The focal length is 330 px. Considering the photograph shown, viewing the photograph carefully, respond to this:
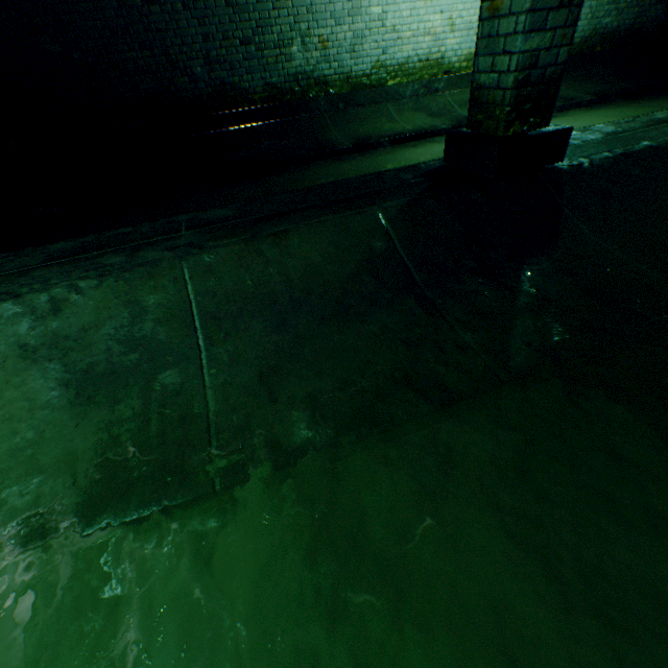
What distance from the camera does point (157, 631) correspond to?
102cm

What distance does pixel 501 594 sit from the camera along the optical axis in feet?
3.30

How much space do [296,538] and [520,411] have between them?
1.07 metres

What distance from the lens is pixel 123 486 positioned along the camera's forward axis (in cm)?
126

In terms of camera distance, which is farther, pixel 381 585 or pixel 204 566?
pixel 204 566

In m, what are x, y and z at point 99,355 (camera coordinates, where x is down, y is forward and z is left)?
(0.11, 1.68, 1.18)

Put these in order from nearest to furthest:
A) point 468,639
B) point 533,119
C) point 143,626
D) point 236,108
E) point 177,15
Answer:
point 468,639 < point 143,626 < point 533,119 < point 177,15 < point 236,108

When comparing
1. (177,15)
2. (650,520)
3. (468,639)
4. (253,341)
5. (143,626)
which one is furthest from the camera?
(177,15)

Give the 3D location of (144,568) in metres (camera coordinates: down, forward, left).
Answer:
(0.81, 1.16, 0.66)

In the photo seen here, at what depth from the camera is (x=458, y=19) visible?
6.14 meters

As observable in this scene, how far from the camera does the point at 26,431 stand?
4.79 feet

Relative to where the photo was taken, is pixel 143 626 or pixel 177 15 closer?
pixel 143 626

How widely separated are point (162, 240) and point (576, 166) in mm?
2990

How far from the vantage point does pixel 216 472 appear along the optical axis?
4.17ft

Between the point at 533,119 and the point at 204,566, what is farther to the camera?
the point at 533,119

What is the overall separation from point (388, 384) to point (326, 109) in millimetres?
6442

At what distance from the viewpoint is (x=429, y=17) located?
5.97 metres

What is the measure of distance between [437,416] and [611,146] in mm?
2895

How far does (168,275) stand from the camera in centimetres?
189

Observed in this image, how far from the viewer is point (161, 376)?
1.62m

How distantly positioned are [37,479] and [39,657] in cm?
57

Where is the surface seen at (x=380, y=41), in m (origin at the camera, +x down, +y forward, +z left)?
(-5.21, 5.95, -0.83)

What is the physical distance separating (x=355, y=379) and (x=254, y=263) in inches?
37.1
